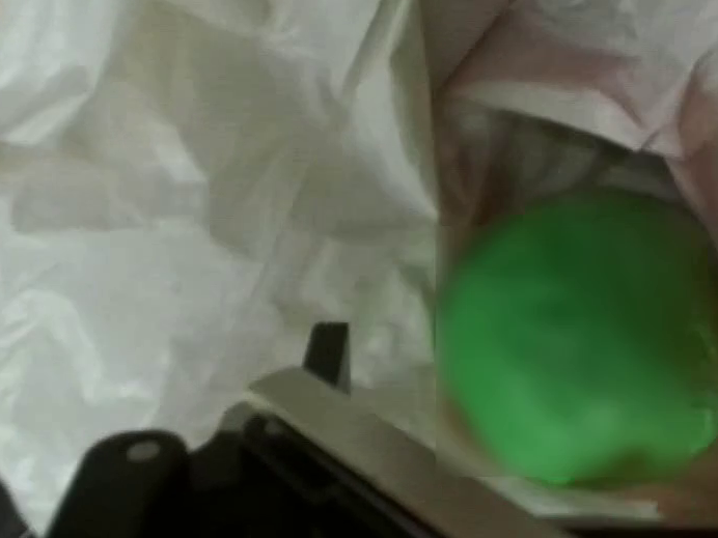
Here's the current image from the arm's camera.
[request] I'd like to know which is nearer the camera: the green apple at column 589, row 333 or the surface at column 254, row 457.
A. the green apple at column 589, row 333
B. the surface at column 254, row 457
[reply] B
